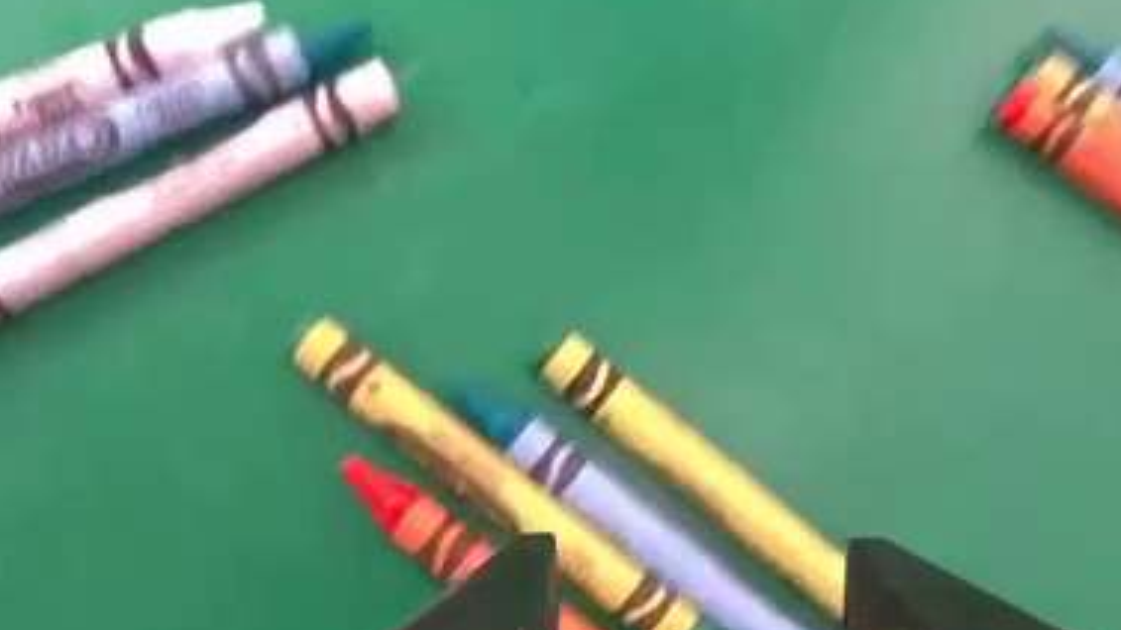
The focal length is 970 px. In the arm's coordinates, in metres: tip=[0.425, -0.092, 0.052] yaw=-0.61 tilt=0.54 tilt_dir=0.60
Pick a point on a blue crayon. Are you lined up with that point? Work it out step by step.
Blue crayon: at (269, 63)
Where the gripper would land: (618, 574)
Error right in the image ≈ -0.059 m
Error up in the image ≈ 0.082 m
Image right, in the arm's axes = (cos(yaw), sin(yaw)) = (cos(-0.61), sin(-0.61)) = (0.820, -0.573)
Image up, in the arm's axes = (-sin(yaw), cos(yaw)) = (0.573, 0.820)
Move = error right * image right + error up * image up = -0.059 * (0.820, -0.573) + 0.082 * (0.573, 0.820) = (-0.001, 0.101) m
Goal = tip + move = (0.425, -0.092) + (-0.001, 0.101) = (0.424, 0.009) m
Length of the move = sqrt((-0.001)^2 + 0.101^2) = 0.101 m
Lined up (within 0.02 m)? 0.101 >= 0.02, so no
